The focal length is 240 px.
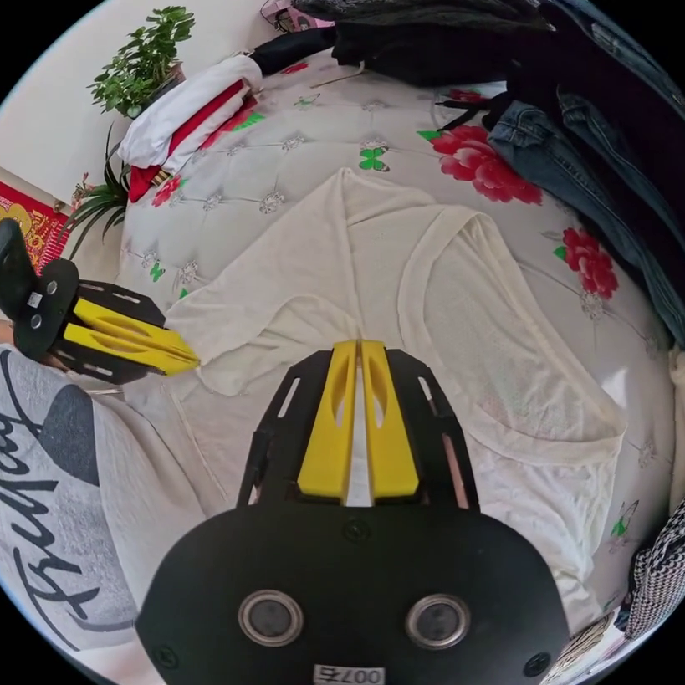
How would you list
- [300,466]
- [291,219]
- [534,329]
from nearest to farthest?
[300,466] → [534,329] → [291,219]

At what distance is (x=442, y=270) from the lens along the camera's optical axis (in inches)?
6.74

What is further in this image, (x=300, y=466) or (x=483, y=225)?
(x=483, y=225)

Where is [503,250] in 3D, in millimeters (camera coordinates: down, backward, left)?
(-78, -162, -135)

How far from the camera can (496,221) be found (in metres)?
0.171

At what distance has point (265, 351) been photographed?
0.617 feet

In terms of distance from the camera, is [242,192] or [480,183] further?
[242,192]

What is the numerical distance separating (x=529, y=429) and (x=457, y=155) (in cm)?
27.6

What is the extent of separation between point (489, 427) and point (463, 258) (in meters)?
0.131

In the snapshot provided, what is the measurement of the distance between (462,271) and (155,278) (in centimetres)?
35.4

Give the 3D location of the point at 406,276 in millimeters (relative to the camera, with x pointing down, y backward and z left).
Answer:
(-51, -176, -50)

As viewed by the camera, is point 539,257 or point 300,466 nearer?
point 300,466

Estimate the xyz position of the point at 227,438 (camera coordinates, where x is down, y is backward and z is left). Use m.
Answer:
(0.083, -0.181, 0.099)

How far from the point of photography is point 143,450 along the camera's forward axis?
0.633ft

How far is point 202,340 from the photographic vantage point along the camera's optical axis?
201mm

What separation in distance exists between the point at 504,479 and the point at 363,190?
0.274 m

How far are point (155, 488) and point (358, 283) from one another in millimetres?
304

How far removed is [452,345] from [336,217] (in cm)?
14.8

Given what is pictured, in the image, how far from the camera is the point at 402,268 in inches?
7.00

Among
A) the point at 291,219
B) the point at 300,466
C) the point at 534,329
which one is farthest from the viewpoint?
the point at 291,219

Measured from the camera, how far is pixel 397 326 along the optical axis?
0.170m

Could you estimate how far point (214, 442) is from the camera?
182mm

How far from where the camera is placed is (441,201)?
183 mm
